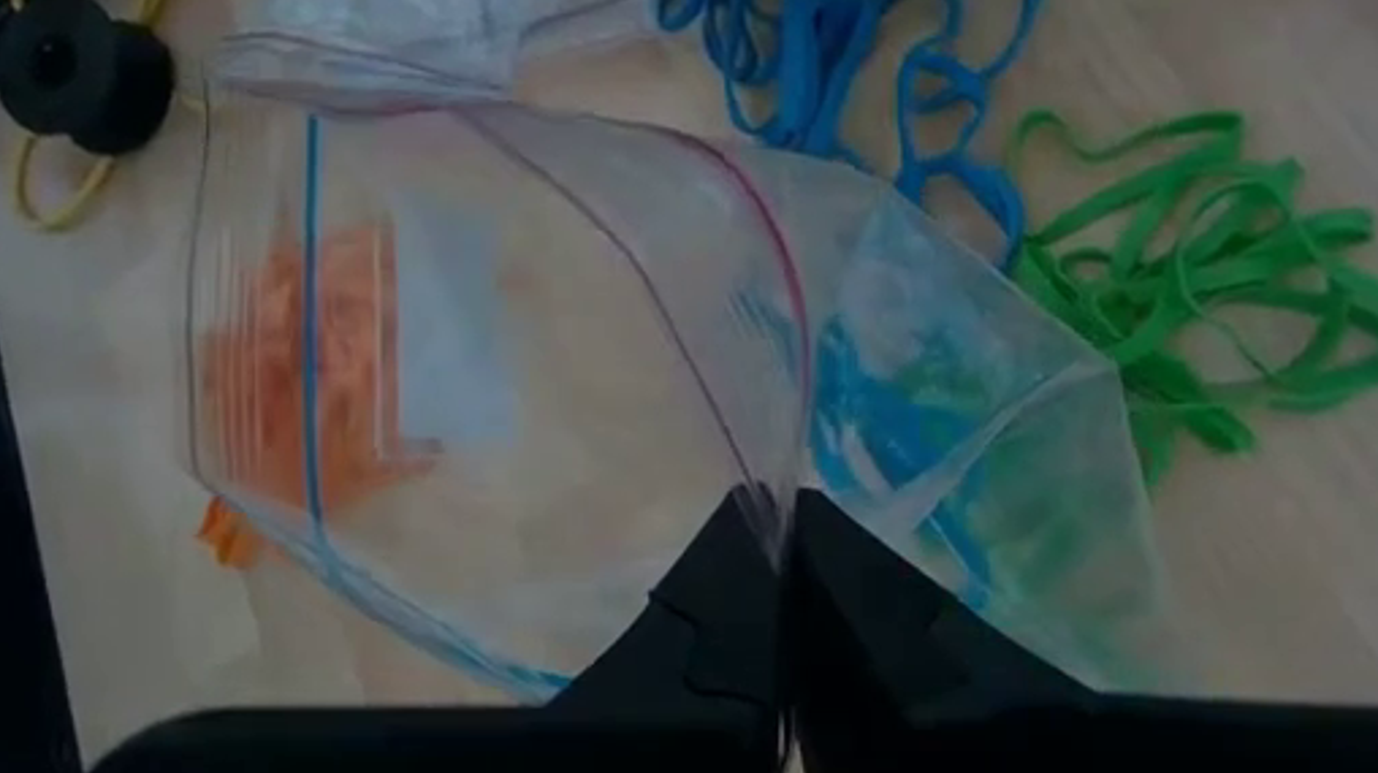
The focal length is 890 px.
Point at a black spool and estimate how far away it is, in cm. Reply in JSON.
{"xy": [80, 61], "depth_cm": 40.1}
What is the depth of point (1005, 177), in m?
0.27
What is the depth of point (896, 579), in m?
0.08
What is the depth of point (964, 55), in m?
0.28
